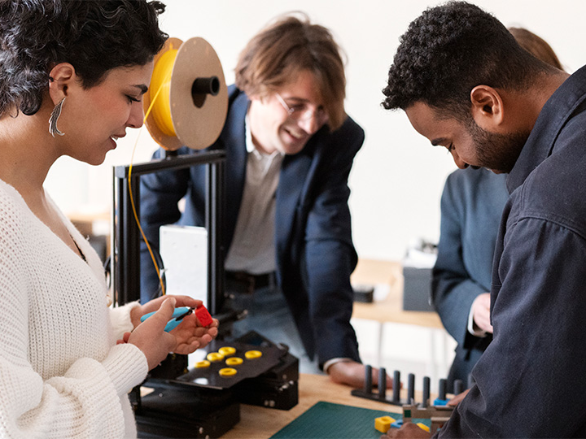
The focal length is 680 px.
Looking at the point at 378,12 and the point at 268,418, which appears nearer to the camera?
the point at 268,418

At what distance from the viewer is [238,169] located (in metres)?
2.07

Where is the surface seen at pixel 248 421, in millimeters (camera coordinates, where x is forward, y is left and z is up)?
(1446, 95, -430)

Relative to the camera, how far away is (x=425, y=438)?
124cm

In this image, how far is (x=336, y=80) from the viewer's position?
1.93 m

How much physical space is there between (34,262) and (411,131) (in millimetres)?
2768

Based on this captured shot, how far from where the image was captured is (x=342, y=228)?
82.1 inches

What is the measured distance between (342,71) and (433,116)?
0.91m

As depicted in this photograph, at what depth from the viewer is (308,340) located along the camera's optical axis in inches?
83.4

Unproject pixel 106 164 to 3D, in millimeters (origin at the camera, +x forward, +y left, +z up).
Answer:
(3804, 1052, 309)

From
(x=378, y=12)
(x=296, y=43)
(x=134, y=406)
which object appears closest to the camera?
(x=134, y=406)

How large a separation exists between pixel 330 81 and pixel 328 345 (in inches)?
28.9

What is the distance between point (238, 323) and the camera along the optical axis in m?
2.18

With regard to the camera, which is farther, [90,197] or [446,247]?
[90,197]

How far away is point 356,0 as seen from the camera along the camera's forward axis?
343 centimetres

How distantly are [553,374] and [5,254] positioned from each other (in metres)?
0.73

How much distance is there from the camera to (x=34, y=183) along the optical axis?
103 cm

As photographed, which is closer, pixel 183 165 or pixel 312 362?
pixel 183 165

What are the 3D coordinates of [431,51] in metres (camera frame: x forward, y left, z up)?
(1.06, -0.22, 0.26)

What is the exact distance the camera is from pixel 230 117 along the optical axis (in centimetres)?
208

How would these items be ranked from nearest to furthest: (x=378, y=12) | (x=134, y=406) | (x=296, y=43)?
1. (x=134, y=406)
2. (x=296, y=43)
3. (x=378, y=12)

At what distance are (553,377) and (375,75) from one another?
2.78 m

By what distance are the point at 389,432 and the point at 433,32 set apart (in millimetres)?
731
